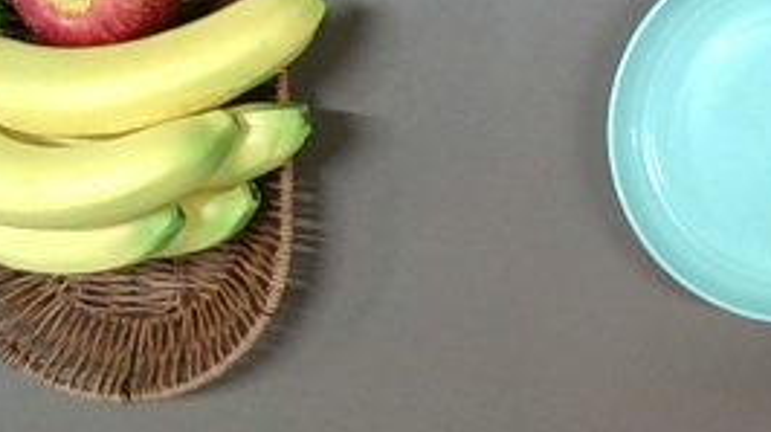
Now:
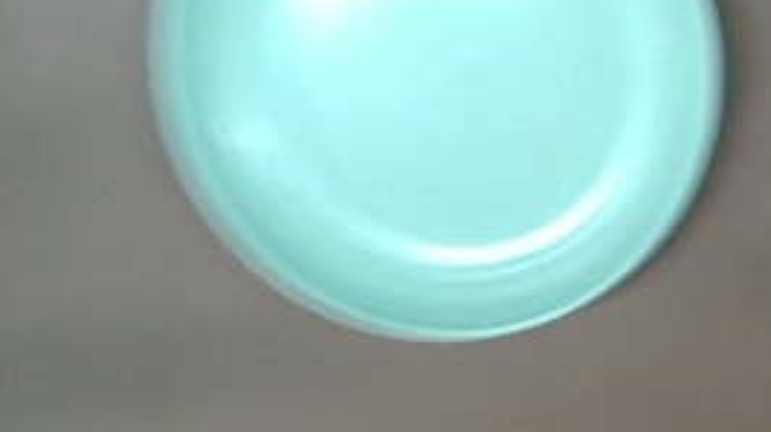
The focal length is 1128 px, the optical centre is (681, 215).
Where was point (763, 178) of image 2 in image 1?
out of view
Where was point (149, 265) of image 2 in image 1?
[539, 219]
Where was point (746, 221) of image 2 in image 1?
out of view
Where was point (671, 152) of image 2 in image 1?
out of view
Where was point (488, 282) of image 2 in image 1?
out of view
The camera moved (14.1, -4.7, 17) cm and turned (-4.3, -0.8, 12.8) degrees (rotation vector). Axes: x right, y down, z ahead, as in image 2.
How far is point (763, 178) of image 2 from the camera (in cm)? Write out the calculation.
In image 1: out of view, so can't triangulate
Estimated depth ≈ 43.4 cm
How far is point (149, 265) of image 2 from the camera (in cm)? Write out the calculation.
In image 1: (539, 219)
Lens distortion: small
Corrected for the turn = (539, 219) rotated by (4.3, 0.8, -12.8) degrees = (550, 165)
Shift in x = 550 − 149 = 401 px
Pixels from centre = 550 − 681 = -131 px
Depth = (focal length × move right − pixels from centre × move ahead) / shift = (1128 × 14.1 − (-131) × 17) / 401 = (15904.8 − (-2227)) / 401 = 18131.8 / 401 = 45.2 cm
